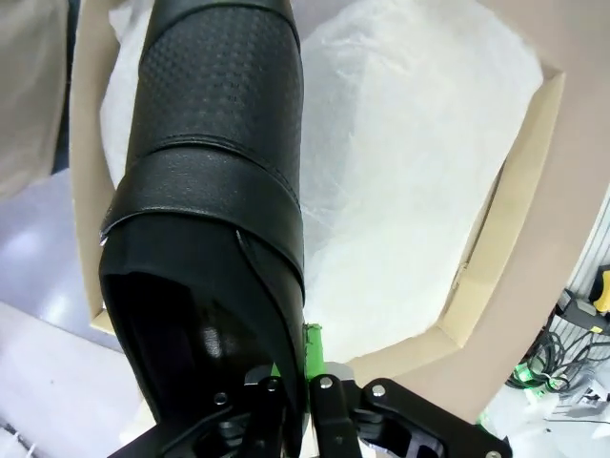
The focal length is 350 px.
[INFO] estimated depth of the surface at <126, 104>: 22.7 cm
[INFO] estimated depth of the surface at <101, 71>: 22.7 cm
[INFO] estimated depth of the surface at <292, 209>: 11.0 cm
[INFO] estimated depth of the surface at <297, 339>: 10.1 cm
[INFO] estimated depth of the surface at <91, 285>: 28.5 cm
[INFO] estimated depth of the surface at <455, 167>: 26.7 cm
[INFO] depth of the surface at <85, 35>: 18.4 cm
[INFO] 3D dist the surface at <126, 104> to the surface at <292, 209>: 20.0 cm
